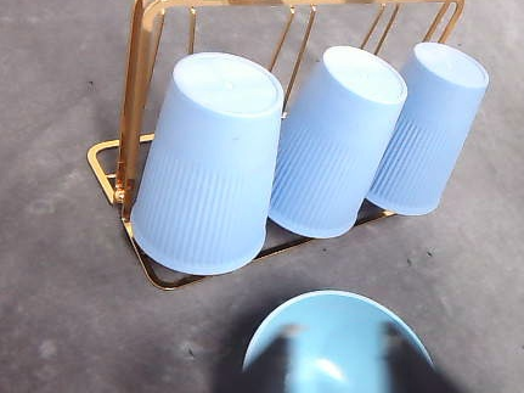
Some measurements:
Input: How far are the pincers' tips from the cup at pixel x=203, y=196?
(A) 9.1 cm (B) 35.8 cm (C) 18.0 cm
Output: C
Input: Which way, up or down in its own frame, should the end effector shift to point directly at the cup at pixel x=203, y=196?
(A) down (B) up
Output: A
